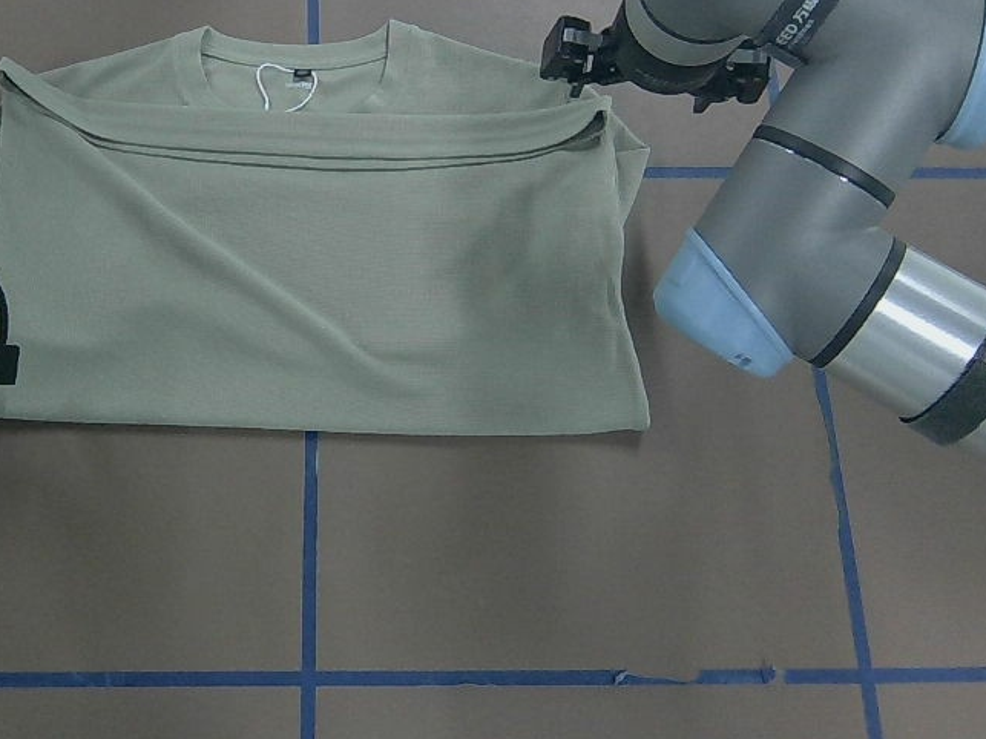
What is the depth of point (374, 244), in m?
0.866
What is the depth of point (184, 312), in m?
0.833
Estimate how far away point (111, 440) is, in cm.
81.7
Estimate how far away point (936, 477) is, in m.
0.817
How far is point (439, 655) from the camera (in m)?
0.765
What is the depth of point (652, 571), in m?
0.789
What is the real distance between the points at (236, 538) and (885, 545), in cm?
48.0
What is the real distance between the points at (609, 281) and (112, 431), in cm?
40.0
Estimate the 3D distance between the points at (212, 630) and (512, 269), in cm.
35.6
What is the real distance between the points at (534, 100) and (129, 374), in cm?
41.2
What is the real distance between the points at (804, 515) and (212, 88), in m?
0.585
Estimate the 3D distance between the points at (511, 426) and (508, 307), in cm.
9.1
